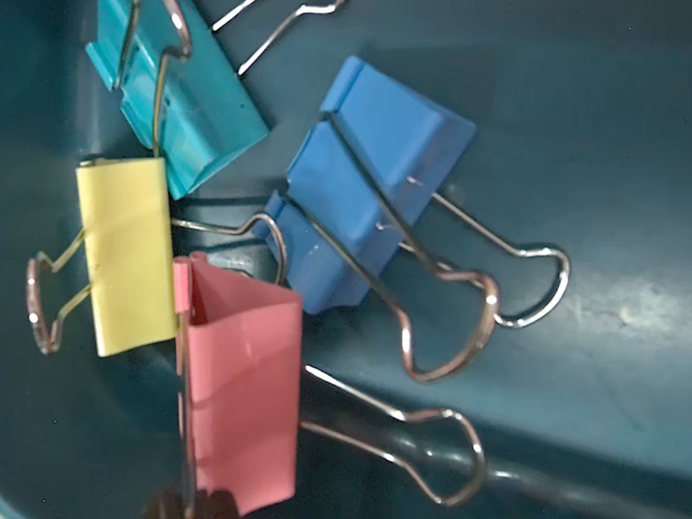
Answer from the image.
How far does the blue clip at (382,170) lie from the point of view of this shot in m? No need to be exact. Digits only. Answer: 0.13
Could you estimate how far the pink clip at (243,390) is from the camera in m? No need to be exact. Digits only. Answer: 0.11
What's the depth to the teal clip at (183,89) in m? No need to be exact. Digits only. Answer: 0.13
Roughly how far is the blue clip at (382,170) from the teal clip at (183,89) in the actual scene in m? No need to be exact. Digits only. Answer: 0.06
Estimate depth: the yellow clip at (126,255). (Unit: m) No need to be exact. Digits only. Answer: 0.14
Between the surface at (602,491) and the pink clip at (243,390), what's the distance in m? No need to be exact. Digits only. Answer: 0.10
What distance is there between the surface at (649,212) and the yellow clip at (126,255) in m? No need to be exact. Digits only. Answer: 0.13
